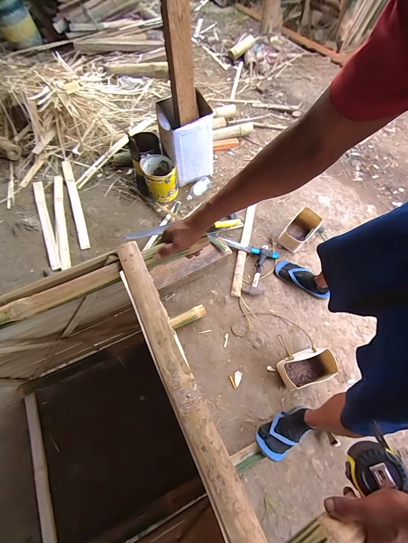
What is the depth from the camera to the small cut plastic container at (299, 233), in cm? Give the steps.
Edges: (314, 211), (283, 248)
True size across the view ≈ 24.0 cm
Size in pixels = √((314 - 283)² + (248 - 211)²) = 48 px
Focal length ≈ 250 px
Distance from the camera = focal length × true size / size in pixels = 250 × 24.0 / 48 = 125.0 cm
